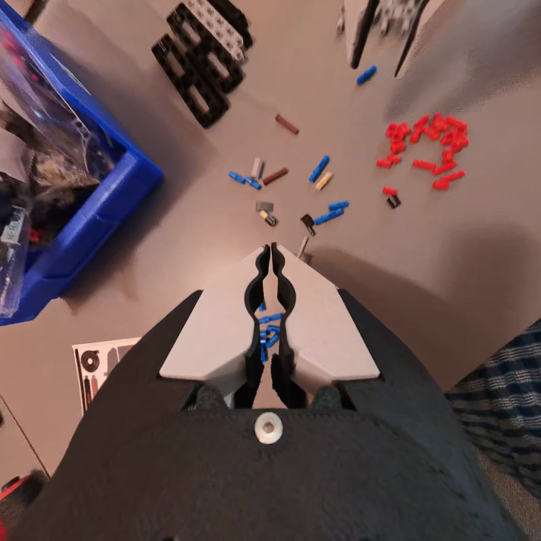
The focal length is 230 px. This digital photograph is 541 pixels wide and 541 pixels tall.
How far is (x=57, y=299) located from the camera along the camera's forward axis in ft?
0.844

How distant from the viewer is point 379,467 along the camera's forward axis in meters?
0.043

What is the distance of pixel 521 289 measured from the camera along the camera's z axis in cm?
16.2

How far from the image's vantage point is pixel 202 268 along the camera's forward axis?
0.219m

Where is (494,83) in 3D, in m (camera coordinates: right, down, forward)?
(0.166, -0.139, 0.169)

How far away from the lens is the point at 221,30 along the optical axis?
0.212 meters

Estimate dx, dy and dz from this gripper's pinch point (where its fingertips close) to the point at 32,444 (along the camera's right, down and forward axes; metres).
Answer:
(-0.274, 0.216, 0.110)

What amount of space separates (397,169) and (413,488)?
0.659 feet

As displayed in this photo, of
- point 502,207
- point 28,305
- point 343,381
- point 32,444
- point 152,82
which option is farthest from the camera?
point 32,444

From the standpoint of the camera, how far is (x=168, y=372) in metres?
0.064

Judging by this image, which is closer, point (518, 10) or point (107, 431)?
point (107, 431)

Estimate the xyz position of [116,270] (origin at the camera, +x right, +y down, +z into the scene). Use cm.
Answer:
(-16.4, 0.0, 24.1)

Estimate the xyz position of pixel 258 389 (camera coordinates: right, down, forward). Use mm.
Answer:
(-10, 107, 203)

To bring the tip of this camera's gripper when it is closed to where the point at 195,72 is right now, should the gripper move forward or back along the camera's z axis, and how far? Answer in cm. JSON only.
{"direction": "forward", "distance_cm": 6.5}

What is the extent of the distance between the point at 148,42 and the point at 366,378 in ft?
1.172

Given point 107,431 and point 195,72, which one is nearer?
point 107,431

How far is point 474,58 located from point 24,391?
544 mm

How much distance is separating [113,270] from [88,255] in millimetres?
33

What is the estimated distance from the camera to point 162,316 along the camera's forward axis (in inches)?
8.93

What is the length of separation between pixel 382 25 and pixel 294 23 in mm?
76

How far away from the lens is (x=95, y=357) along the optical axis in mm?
243

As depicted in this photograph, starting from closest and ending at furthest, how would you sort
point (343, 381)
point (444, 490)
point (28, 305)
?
point (444, 490)
point (343, 381)
point (28, 305)

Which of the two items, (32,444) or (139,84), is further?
(32,444)

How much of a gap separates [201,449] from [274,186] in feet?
0.641

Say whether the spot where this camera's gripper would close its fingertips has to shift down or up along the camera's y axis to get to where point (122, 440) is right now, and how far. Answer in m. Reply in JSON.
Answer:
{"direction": "down", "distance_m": 0.053}

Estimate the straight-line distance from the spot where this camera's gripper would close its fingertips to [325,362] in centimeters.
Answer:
9.6

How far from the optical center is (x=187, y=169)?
8.86 inches
